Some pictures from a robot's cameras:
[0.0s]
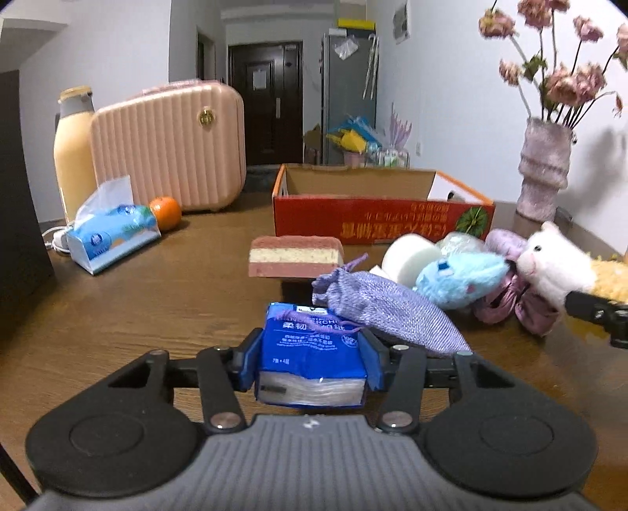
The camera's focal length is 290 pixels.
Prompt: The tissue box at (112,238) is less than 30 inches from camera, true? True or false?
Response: True.

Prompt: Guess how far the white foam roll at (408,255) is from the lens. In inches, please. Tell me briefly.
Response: Estimated at 10.8 inches.

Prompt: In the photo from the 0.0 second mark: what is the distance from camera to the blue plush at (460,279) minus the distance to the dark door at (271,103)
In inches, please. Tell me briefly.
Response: About -158.2 inches.

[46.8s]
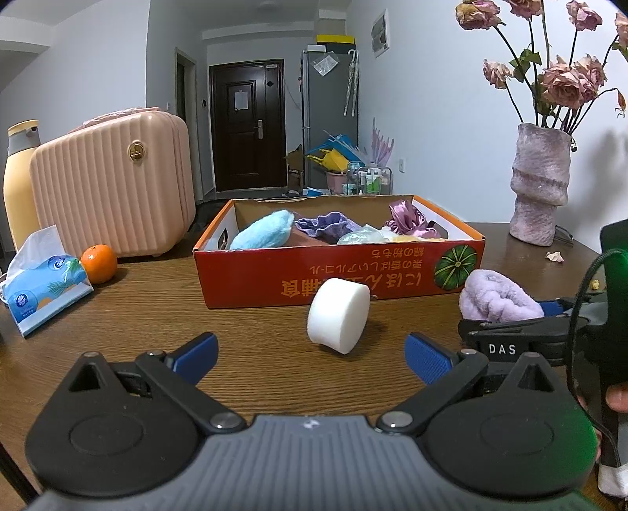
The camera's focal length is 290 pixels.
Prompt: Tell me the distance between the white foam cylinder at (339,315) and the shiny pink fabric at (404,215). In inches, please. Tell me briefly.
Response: It's about 10.2 inches.

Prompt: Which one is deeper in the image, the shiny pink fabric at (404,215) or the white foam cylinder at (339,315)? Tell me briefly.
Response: That would be the shiny pink fabric.

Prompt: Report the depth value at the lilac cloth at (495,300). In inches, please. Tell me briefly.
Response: It's roughly 8.9 inches from the lens.

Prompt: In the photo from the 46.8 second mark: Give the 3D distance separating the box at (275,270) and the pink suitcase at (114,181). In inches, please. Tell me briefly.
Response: 12.3 inches or so.

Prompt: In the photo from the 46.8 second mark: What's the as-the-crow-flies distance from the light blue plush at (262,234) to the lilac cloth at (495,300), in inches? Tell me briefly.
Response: Close to 9.7 inches.

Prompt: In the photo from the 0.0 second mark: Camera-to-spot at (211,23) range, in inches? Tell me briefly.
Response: Approximately 111.7 inches.

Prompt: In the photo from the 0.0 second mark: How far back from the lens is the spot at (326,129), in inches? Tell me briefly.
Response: Estimated at 112.6 inches.

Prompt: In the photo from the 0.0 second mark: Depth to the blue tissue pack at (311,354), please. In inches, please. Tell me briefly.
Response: About 5.1 inches.

